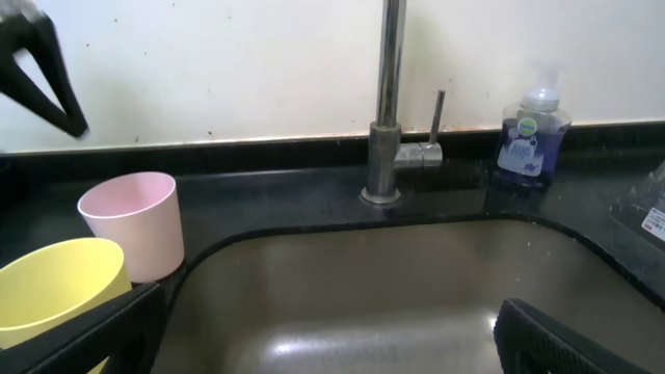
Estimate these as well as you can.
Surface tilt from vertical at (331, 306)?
11 deg
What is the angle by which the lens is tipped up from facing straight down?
60 deg
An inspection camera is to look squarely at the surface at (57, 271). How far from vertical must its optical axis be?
70 deg
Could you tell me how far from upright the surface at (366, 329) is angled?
58 deg
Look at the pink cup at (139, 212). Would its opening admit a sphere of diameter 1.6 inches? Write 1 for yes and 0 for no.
1
